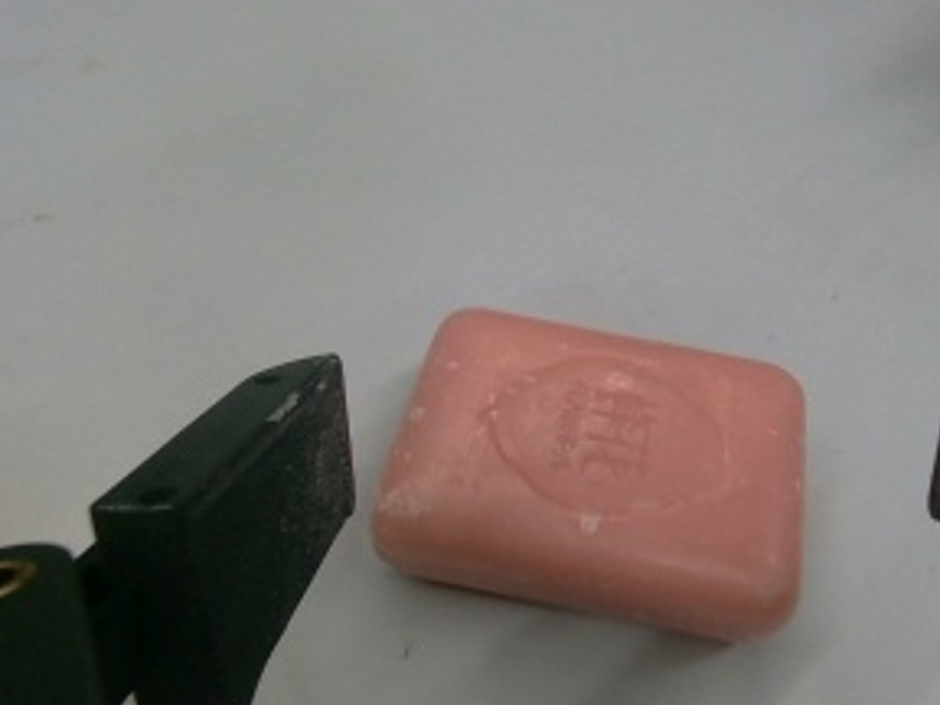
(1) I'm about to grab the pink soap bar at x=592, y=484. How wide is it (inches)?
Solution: Roughly 2.1 inches.
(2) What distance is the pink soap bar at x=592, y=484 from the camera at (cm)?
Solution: The depth is 12.6 centimeters.
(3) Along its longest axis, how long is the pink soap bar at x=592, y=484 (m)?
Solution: 0.074 meters.
